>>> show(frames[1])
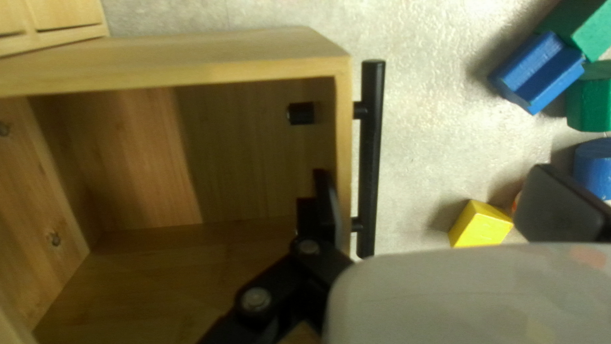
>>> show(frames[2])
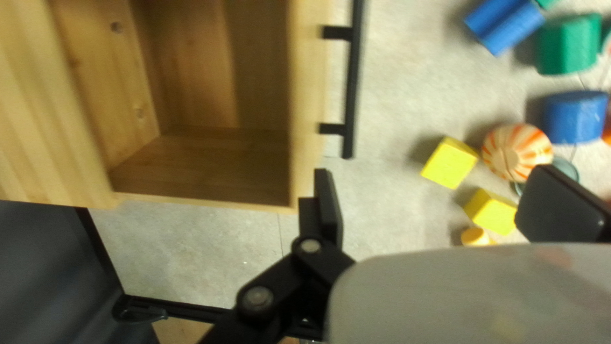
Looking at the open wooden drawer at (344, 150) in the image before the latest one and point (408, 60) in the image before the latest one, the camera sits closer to the open wooden drawer at (344, 150) in the image before the latest one.
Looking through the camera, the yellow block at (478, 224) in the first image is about twenty-eight centimetres away.
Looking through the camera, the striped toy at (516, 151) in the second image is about thirty centimetres away.
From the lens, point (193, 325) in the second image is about sixty-two centimetres away.
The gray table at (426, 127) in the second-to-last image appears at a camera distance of twenty-seven centimetres.
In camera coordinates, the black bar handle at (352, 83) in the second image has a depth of twenty-seven centimetres.
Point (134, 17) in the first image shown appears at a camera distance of twenty-three centimetres.
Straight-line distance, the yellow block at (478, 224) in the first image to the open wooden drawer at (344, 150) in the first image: twenty-one centimetres.
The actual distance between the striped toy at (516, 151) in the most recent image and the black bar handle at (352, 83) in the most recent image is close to sixteen centimetres.
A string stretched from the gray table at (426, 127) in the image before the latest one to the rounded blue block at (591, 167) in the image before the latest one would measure thirteen centimetres.
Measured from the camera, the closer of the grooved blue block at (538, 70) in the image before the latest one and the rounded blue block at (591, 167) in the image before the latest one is the grooved blue block.
